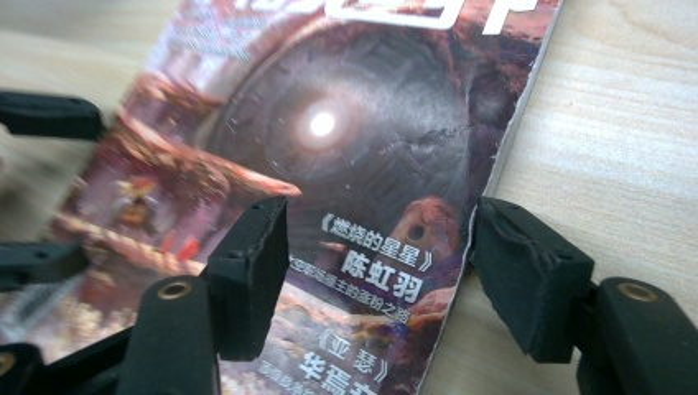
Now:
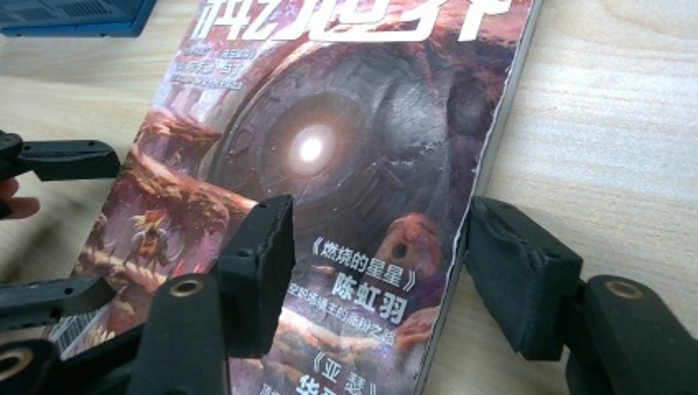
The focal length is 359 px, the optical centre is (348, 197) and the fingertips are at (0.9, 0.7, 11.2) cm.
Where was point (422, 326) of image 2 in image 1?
[437, 306]
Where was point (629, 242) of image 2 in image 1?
[636, 234]
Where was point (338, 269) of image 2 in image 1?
[349, 246]
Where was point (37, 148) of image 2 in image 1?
[13, 100]
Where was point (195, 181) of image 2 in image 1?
[191, 150]
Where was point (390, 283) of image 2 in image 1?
[406, 263]
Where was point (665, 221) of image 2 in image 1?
[671, 216]
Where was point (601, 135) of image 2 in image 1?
[614, 133]
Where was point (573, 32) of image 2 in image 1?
[591, 34]
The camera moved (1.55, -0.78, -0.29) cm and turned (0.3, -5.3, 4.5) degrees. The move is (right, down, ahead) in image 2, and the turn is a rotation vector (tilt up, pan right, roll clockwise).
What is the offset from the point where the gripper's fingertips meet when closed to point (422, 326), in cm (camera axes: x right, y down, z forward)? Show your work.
In image 1: (437, 306)
Lens distortion: small
Corrected for the turn = (437, 306) rotated by (-0.3, 5.3, -4.5) degrees = (482, 302)
Shift in x = 482 - 422 = 60 px
Pixels from centre = 482 - 348 = 134 px
Depth = (focal length × move right - pixels from centre × move ahead) / shift = (359 × 1.55 - 134 × (-0.29)) / 60 = (556.45 - (-38.86)) / 60 = 595.31 / 60 = 9.9 cm
Right of the camera = (x - centre x) × depth / focal length = (422 - 348) × 9.9 / 359 = 2.0 cm
Down from the camera = (y - centre y) × depth / focal length = (326 - 197) × 9.9 / 359 = 3.6 cm
Offset = (right, down, depth) - fingertips = (2.0, 3.6, 9.9) - (0.9, 0.7, 11.2) = (1.1, 2.9, -1.3) cm
Between the fingers? no
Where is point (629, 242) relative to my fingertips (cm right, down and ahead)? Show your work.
In image 1: (636, 234)
Lens distortion: small
Corrected for the turn = (636, 234) rotated by (-0.3, 5.3, -4.5) degrees = (698, 213)
Shift in x = 698 - 629 = 69 px
Pixels from centre = 698 - 348 = 350 px
Depth = (focal length × move right - pixels from centre × move ahead) / shift = (359 × 1.55 - 350 × (-0.29)) / 69 = (556.45 - (-101.5)) / 69 = 657.95 / 69 = 9.5 cm
Right of the camera = (x - centre x) × depth / focal length = (629 - 348) × 9.5 / 359 = 7.4 cm
Down from the camera = (y - centre y) × depth / focal length = (242 - 197) × 9.5 / 359 = 1.2 cm
Offset = (right, down, depth) - fingertips = (7.4, 1.2, 9.5) - (0.9, 0.7, 11.2) = (6.5, 0.5, -1.7) cm
Between the fingers? no
